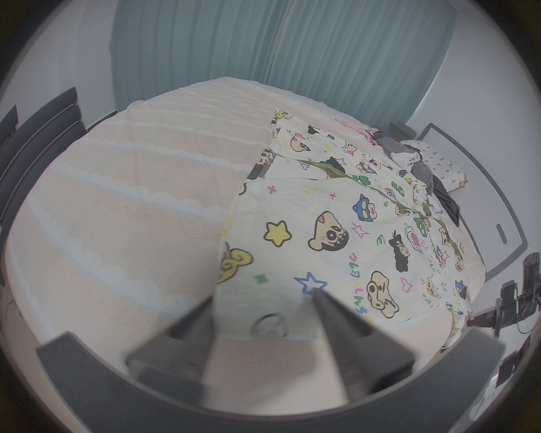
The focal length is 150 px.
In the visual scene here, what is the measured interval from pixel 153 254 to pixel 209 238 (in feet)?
0.144

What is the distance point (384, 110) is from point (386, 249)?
193.3 cm

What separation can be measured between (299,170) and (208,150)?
124 millimetres

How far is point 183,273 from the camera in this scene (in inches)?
3.31

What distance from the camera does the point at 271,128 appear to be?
0.269 m

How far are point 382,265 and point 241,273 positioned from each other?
14.4cm

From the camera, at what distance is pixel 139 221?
0.315ft

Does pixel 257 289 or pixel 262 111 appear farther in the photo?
pixel 262 111

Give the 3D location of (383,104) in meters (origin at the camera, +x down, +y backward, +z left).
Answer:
(-1.209, -1.078, -1.241)

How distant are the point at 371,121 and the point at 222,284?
6.548 feet

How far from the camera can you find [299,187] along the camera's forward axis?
148 mm

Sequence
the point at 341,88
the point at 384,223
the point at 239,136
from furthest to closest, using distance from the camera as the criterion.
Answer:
1. the point at 341,88
2. the point at 239,136
3. the point at 384,223

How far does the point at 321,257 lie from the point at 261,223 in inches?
2.18

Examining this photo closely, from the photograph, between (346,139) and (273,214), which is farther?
(346,139)

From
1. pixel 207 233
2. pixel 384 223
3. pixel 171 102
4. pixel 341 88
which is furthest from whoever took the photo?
pixel 341 88

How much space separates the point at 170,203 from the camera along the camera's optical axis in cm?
11.4

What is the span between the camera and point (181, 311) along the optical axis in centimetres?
6.9

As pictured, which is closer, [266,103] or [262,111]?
[262,111]

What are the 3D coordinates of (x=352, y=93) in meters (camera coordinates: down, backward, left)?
(-1.204, -1.040, -0.816)

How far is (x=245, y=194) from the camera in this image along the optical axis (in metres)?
0.132

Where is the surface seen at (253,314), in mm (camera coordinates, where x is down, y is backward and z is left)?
(62, -81, 10)

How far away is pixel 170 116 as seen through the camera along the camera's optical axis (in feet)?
0.739

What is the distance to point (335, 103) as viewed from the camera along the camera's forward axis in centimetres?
115.1
